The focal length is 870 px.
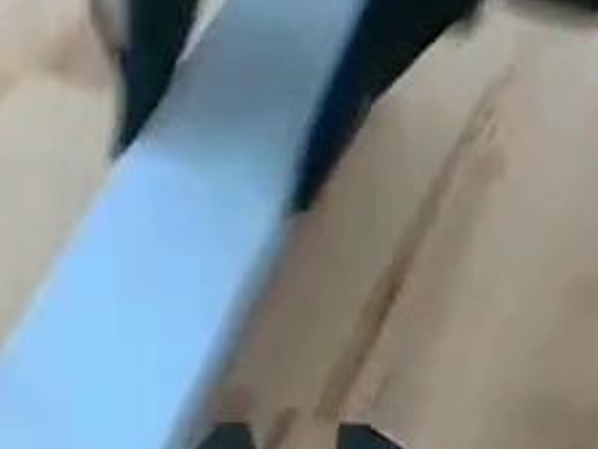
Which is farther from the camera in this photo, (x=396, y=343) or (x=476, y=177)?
(x=476, y=177)

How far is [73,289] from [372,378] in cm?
15.6

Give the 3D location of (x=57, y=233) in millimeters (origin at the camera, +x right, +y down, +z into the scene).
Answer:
(-107, 4, 374)

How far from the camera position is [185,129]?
253 millimetres

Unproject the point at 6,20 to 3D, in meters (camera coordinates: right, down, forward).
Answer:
(-0.162, -0.112, 0.474)

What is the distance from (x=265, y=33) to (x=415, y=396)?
0.147 m

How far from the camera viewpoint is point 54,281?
0.215 metres

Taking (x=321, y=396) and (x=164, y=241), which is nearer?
(x=164, y=241)

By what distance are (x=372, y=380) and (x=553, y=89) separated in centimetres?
20.5

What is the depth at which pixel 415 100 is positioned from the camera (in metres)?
0.449

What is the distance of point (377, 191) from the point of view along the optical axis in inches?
15.94

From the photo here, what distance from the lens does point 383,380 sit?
336 millimetres

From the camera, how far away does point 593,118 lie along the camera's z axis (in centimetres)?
44.8

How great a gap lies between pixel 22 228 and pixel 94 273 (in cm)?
17.3

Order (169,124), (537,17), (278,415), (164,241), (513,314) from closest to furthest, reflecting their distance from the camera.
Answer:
(164,241) → (169,124) → (278,415) → (513,314) → (537,17)

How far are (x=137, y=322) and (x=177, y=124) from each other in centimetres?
6.9

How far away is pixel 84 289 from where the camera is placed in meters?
0.214

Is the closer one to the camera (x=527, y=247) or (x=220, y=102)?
(x=220, y=102)

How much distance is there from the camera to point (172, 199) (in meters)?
0.236

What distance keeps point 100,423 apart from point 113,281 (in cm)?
4.1

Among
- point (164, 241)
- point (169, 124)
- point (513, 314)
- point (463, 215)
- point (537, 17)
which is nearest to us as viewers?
point (164, 241)

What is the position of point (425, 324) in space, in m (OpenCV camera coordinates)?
(0.050, 0.041, 0.356)

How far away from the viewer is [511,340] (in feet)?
1.160
